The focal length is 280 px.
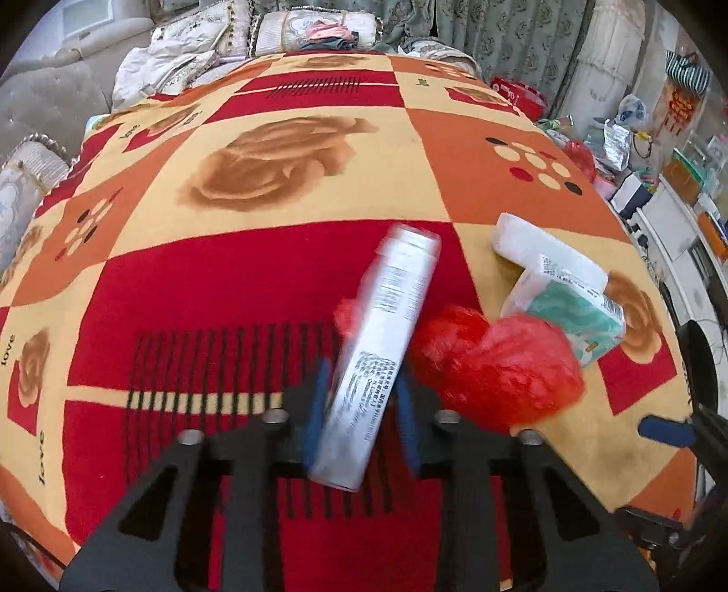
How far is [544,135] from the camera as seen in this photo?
378 millimetres

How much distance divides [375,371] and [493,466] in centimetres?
5.6

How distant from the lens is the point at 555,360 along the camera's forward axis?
9.9 centimetres

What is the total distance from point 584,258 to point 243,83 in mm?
642

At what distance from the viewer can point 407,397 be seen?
0.09 metres

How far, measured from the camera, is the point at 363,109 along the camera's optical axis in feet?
1.07

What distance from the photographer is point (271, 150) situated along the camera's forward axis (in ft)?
0.84

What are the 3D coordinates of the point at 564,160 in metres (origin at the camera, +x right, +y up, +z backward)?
(0.333, 0.224, -0.326)

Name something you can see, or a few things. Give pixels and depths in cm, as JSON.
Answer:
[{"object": "green-and-white tissue pack", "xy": [573, 309], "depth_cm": 12.6}, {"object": "crumpled red plastic bag", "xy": [496, 364], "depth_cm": 10.4}, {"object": "white foam block", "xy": [532, 246], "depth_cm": 14.7}, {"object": "patterned bedspread", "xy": [273, 237], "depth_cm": 19.4}]

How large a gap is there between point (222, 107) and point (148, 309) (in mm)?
385

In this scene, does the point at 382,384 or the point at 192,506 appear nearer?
the point at 192,506

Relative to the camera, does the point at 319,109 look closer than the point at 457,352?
No

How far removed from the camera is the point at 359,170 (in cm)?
24.2

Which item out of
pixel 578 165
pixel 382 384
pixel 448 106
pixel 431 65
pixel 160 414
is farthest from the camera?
pixel 578 165

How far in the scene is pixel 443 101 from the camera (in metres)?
0.38

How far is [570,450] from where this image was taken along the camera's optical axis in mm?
122

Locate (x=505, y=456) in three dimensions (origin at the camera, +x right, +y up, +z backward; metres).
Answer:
(0.040, -0.044, -0.061)

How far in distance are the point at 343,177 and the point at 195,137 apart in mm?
243
